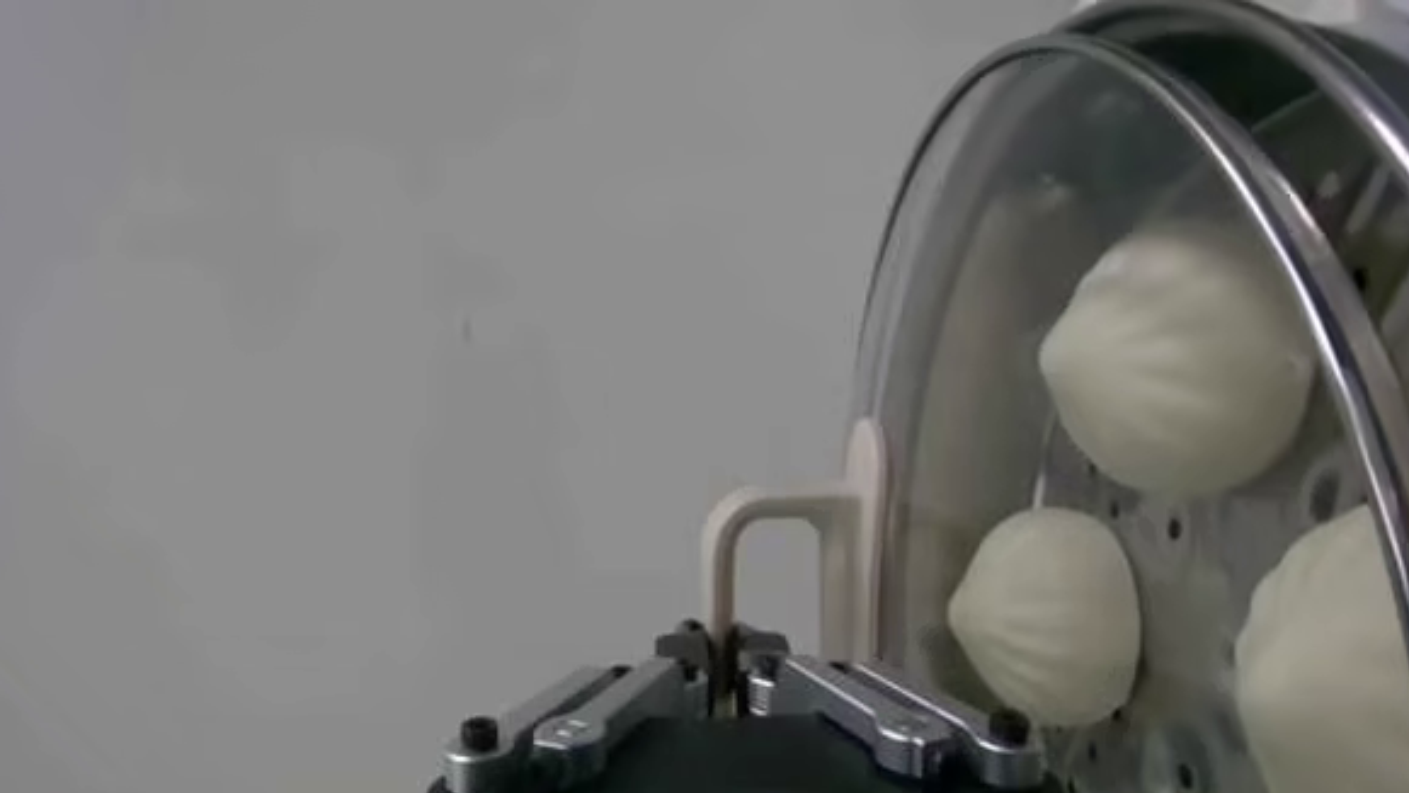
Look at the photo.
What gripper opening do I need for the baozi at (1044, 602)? 6.2 centimeters
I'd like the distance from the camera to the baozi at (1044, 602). 26.6 centimeters
